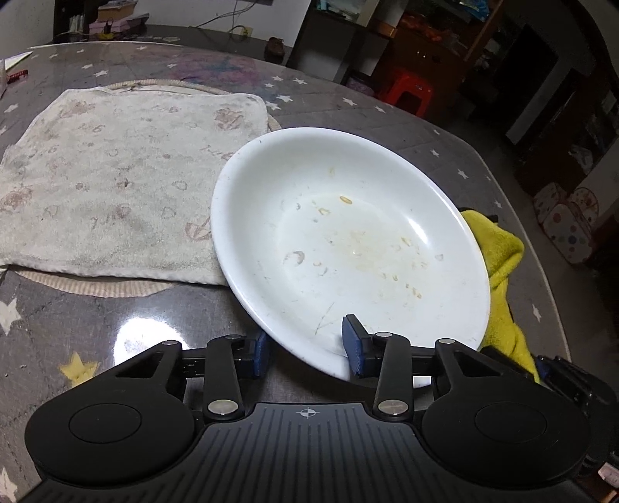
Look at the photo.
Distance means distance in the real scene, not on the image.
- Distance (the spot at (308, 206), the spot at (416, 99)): 2016 mm
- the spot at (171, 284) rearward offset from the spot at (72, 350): 49 mm
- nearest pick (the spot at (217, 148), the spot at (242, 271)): the spot at (242, 271)
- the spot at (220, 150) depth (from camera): 257 mm
